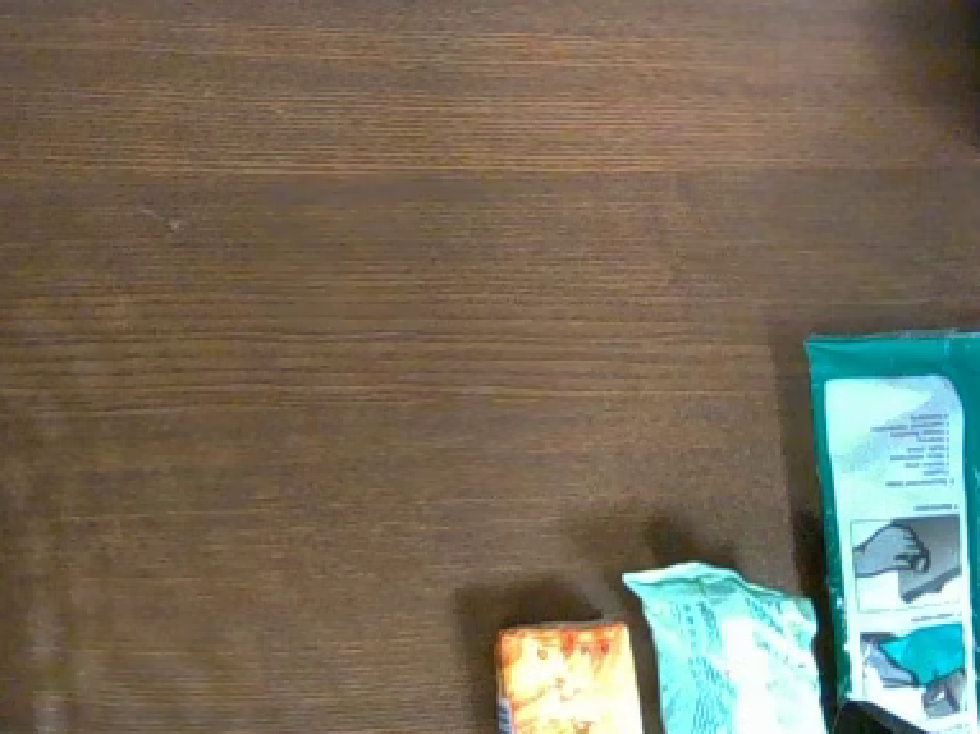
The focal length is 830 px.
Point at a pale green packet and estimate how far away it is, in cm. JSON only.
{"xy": [740, 691], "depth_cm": 32.0}
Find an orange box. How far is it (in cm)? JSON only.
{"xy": [569, 702], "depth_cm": 33.5}
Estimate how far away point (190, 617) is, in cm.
35.5
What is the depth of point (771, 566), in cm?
37.0
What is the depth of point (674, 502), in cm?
37.0
